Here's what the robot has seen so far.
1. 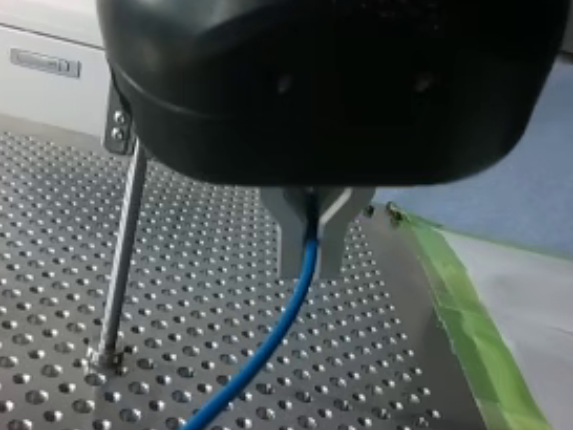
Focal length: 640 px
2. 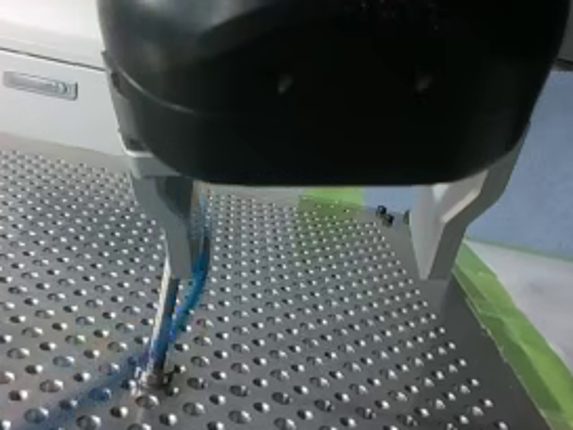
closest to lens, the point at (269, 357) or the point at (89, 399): The point at (89, 399)
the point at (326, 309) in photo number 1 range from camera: 419 millimeters
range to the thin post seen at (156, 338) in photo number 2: 275 millimeters
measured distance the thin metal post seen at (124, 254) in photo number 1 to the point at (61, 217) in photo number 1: 186 millimeters
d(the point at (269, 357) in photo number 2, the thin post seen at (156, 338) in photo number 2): 73 millimeters
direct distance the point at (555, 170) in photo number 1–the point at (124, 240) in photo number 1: 805 millimeters
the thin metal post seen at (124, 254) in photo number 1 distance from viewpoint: 285 millimeters
